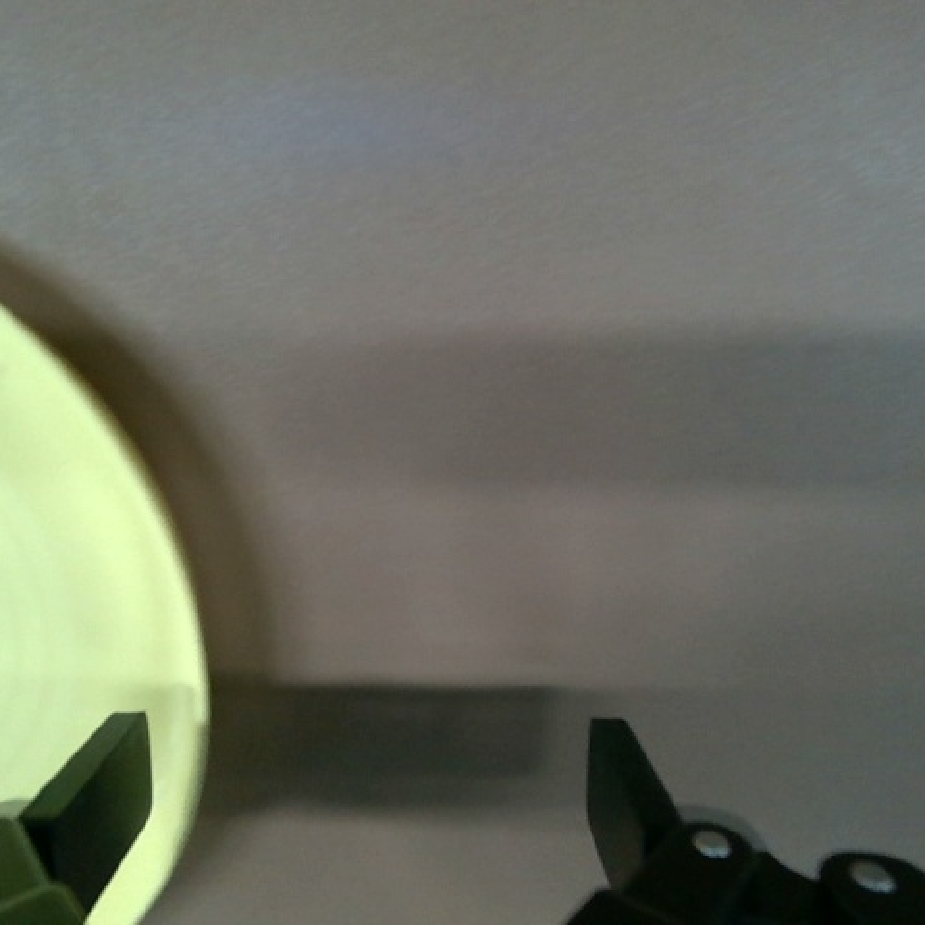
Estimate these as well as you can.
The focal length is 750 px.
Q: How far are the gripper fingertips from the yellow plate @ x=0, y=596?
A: 3.4 in
